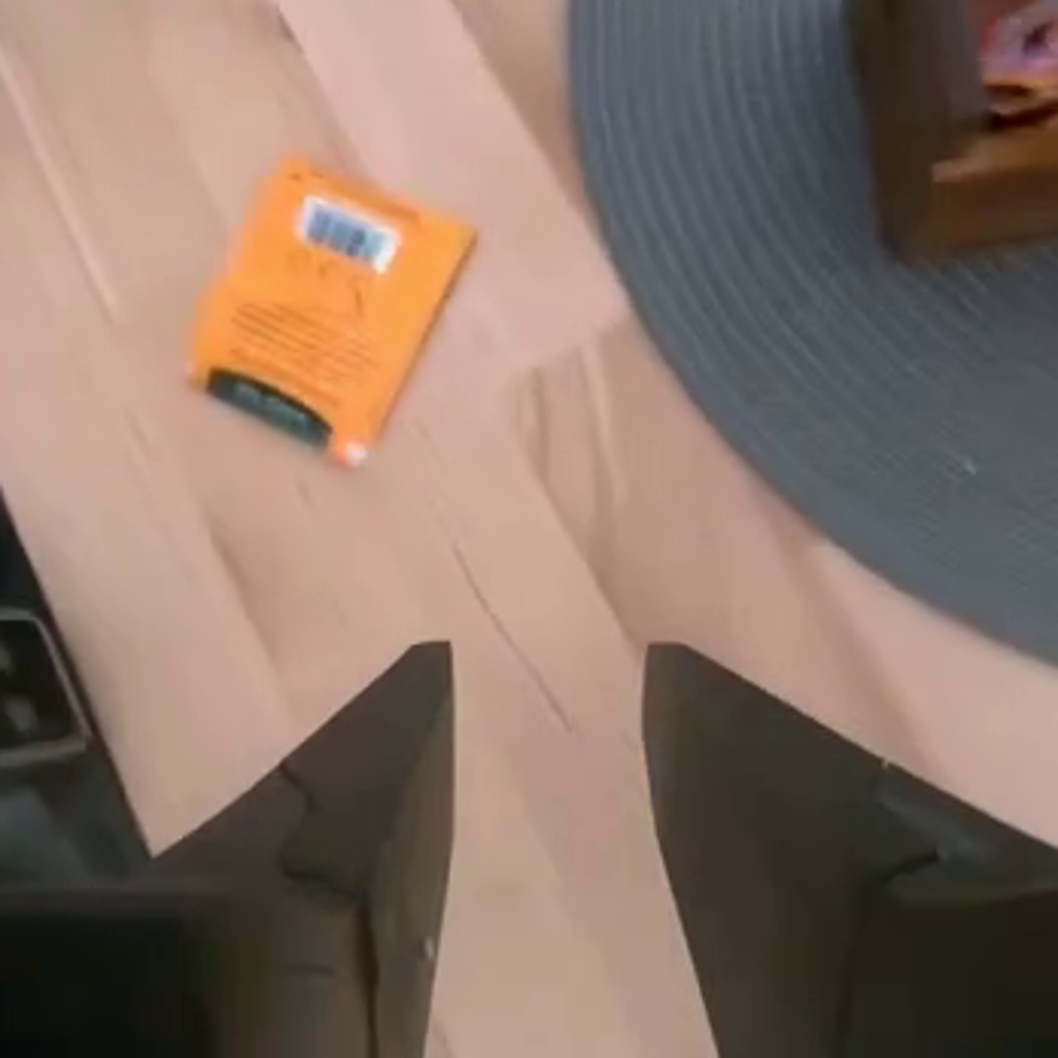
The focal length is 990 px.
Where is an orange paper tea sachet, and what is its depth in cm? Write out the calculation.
Pixel: (329, 293)
Opposite edges: (264, 420), (379, 191)
Span in pixels = sqrt((379 - 264)^2 + (420 - 191)^2) = 256 px
Real span ≈ 7.5 cm
Distance from the camera = focal length * real span / span in pixels = 990 * 7.5 / 256 = 29.0 cm
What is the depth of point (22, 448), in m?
0.309
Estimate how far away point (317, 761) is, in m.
0.075
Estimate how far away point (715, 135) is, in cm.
26.7
